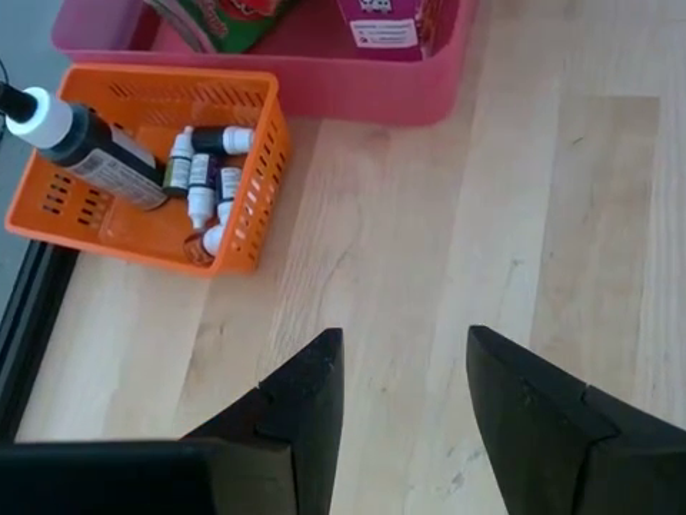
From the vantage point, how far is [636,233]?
0.222m

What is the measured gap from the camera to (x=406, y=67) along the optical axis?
0.224 meters

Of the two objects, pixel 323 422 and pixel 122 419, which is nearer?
pixel 323 422

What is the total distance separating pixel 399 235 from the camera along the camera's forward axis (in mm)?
260

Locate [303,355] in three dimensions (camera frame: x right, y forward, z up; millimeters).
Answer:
(-7, 89, -19)

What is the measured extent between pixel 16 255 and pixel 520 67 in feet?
5.628

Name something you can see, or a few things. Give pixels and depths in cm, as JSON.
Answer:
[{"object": "white cap", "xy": [43, 120], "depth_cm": 23.0}, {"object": "orange tray", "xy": [249, 188], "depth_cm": 24.4}]

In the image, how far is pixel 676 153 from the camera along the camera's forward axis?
0.226 meters

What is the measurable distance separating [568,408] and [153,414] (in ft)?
0.878

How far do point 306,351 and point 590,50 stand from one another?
0.837 ft

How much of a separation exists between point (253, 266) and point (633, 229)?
0.672ft

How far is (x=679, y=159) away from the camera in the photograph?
22.5 cm

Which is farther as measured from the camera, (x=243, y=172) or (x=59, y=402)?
(x=59, y=402)

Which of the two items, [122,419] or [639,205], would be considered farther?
[122,419]

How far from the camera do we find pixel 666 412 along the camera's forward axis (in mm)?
200

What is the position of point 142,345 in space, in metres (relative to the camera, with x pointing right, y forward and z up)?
(-0.126, 0.293, -0.055)

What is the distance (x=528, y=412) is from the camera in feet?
0.242

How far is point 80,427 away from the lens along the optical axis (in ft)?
0.956
